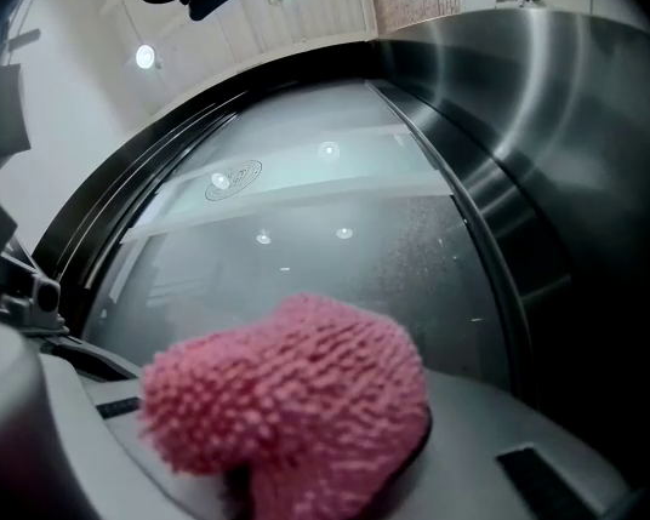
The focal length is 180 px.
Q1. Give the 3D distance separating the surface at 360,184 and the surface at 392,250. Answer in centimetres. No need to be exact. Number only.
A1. 7

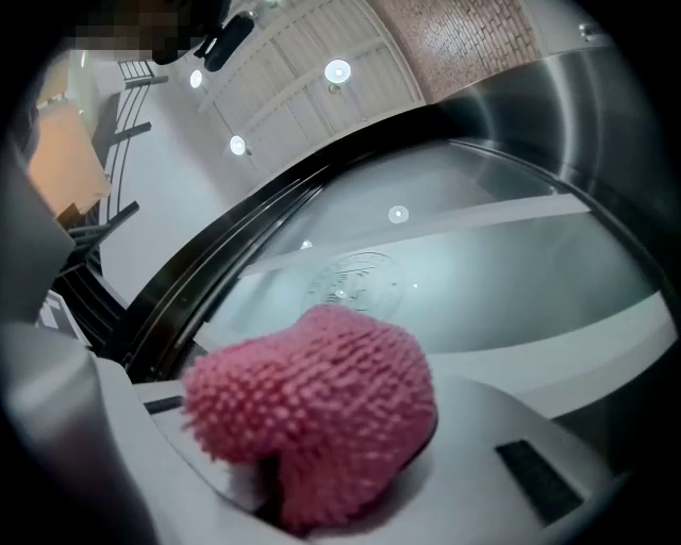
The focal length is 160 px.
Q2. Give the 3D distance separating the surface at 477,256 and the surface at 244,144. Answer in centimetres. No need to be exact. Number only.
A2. 504

